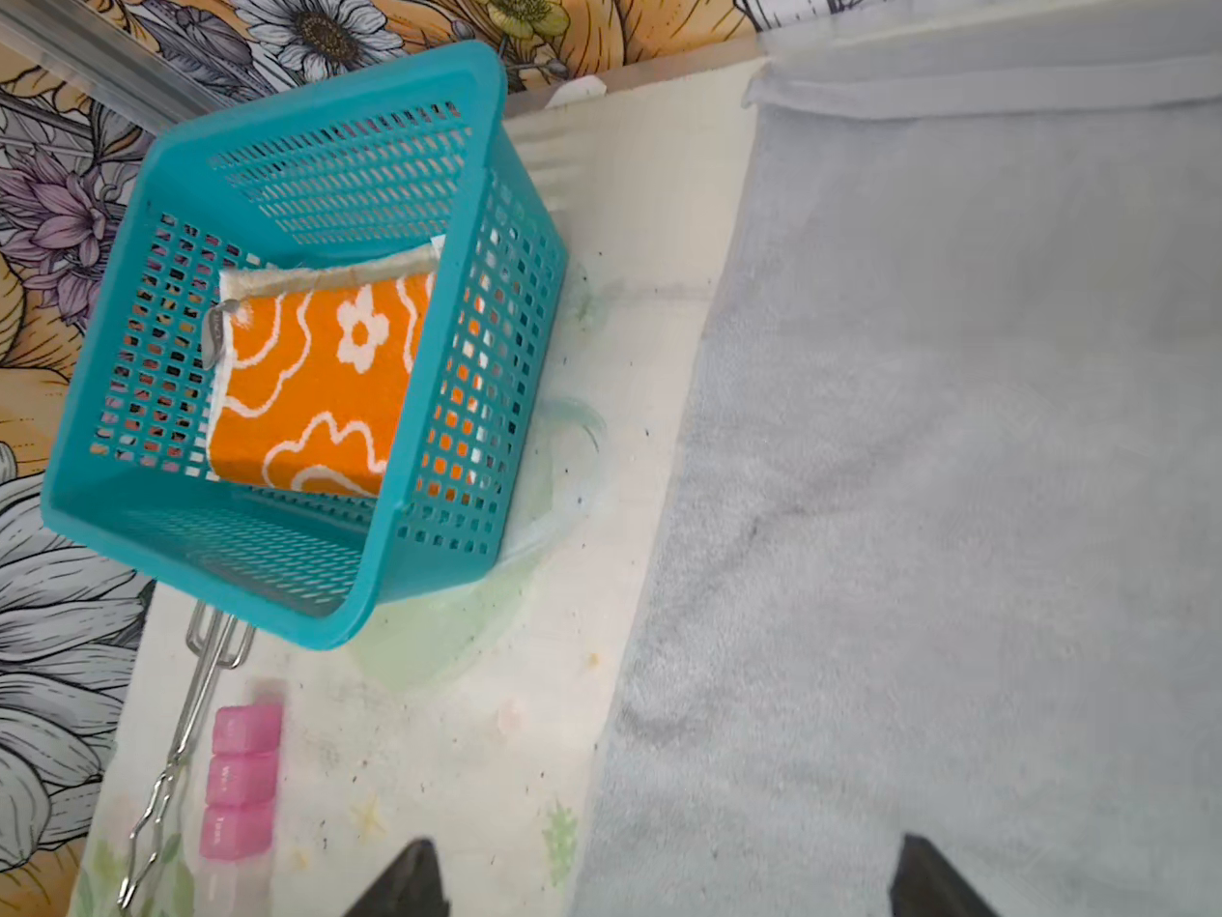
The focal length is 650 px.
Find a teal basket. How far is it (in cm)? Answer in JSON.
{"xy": [366, 163], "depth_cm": 38.6}
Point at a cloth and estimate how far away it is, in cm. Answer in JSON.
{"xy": [321, 349], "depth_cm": 42.4}
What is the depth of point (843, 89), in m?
0.32
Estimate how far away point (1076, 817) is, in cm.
22.3
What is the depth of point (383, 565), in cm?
26.4
